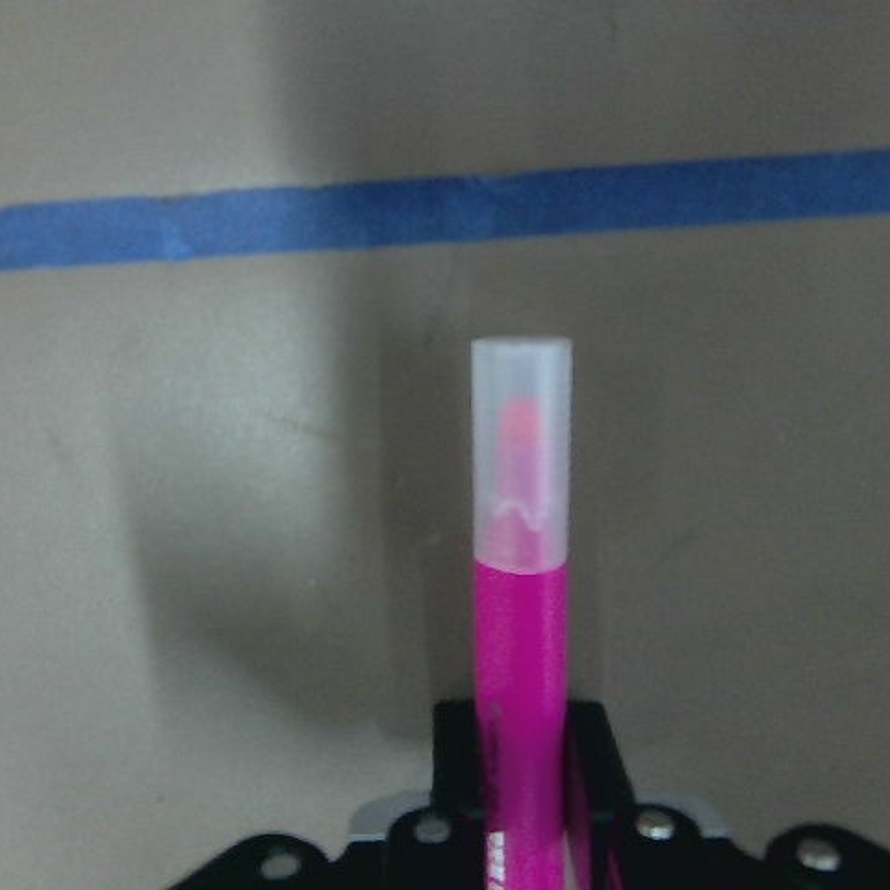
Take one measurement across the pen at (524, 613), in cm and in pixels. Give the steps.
True size ≈ 1.5 cm
Edges: (475, 613), (564, 613)
Apparent size = 564 - 475 = 89 px
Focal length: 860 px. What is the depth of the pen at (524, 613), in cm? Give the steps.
Depth = focal length · true size / apparent size = 860 · 1.5 / 89 = 14.5 cm
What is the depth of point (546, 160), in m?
0.136
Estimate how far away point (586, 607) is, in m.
0.152
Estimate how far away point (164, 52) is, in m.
0.130
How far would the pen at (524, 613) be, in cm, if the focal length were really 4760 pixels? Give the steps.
Depth = focal length · true size / apparent size = 4760 · 1.5 / 89 = 80.2 cm
